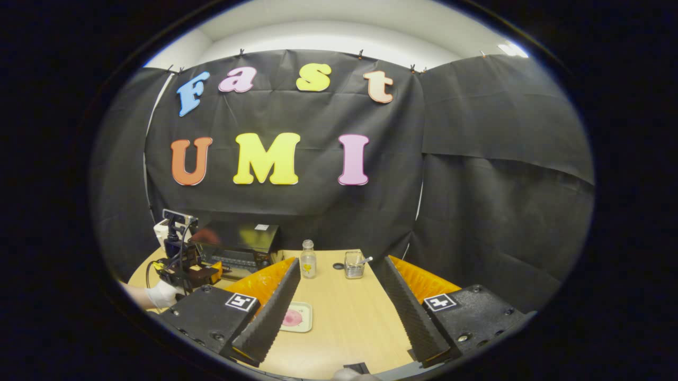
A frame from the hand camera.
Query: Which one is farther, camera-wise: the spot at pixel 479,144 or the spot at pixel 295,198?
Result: the spot at pixel 295,198
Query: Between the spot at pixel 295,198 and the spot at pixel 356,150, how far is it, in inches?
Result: 16.3 in
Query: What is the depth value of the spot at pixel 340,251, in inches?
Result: 32.5 in
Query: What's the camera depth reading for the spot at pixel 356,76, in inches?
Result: 30.9 in
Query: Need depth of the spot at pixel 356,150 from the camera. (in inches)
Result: 33.7 in
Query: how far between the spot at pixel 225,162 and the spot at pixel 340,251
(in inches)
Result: 30.4 in
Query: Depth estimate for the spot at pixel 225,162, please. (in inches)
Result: 28.2 in
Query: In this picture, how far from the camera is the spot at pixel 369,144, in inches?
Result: 33.9 in
